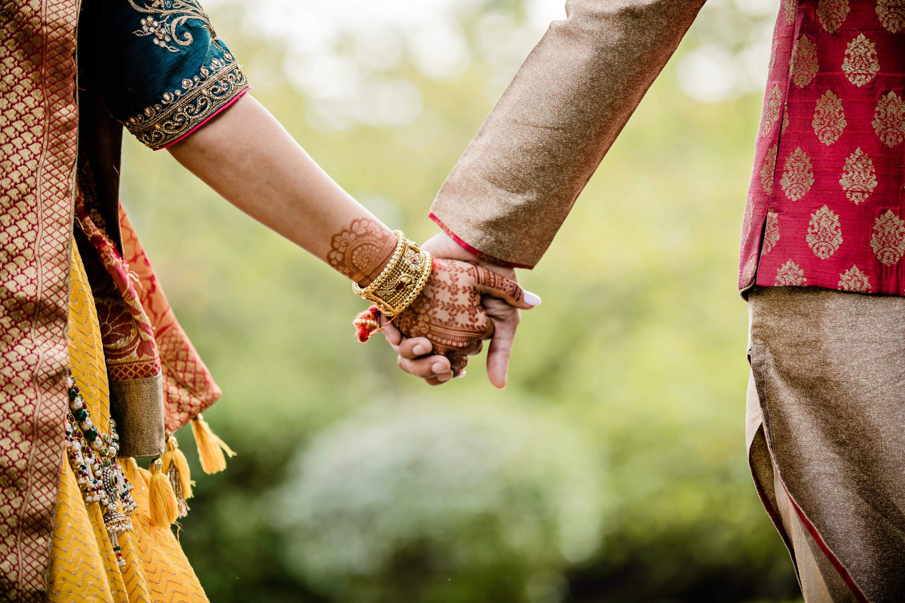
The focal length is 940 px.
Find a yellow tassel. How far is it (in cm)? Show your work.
Location: (177, 475)
Edges: (168, 434), (187, 516)
Span in pixels = sqrt((187 - 168)^2 + (516 - 434)^2) = 84 px
Actual span ≈ 8.4 cm
Distance from the camera = focal length * actual span / span in pixels = 940 * 8.4 / 84 = 94.0 cm
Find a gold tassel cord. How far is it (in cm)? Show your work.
Location: (161, 497)
Edges: (156, 458), (165, 525)
Span in pixels = sqrt((165 - 156)^2 + (525 - 458)^2) = 68 px
Actual span ≈ 6.3 cm
Distance from the camera = focal length * actual span / span in pixels = 940 * 6.3 / 68 = 87.1 cm
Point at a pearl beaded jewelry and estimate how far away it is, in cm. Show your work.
Location: (99, 467)
Edges: (70, 370), (124, 567)
Span in pixels = sqrt((124 - 70)^2 + (567 - 370)^2) = 204 px
Actual span ≈ 17.5 cm
Distance from the camera = focal length * actual span / span in pixels = 940 * 17.5 / 204 = 80.6 cm
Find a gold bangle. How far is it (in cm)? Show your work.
Location: (398, 279)
Edges: (377, 306), (420, 249)
Span in pixels = sqrt((420 - 377)^2 + (306 - 249)^2) = 71 px
Actual span ≈ 7.8 cm
Distance from the camera = focal length * actual span / span in pixels = 940 * 7.8 / 71 = 103.3 cm
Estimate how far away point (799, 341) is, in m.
0.85
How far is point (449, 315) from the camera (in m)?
1.09
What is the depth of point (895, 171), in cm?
84.2
